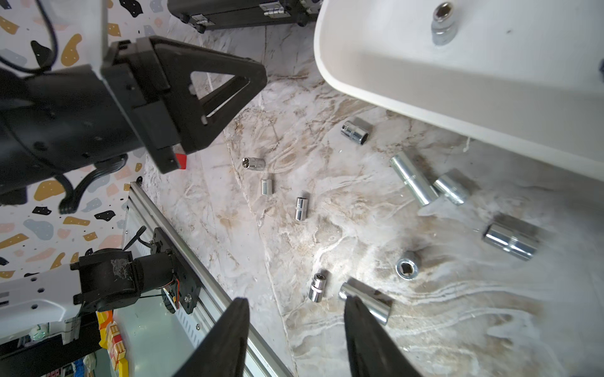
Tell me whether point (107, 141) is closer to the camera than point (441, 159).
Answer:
yes
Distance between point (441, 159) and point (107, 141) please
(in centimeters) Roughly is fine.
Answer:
about 25 cm
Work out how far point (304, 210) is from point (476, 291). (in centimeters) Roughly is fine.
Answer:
about 17 cm
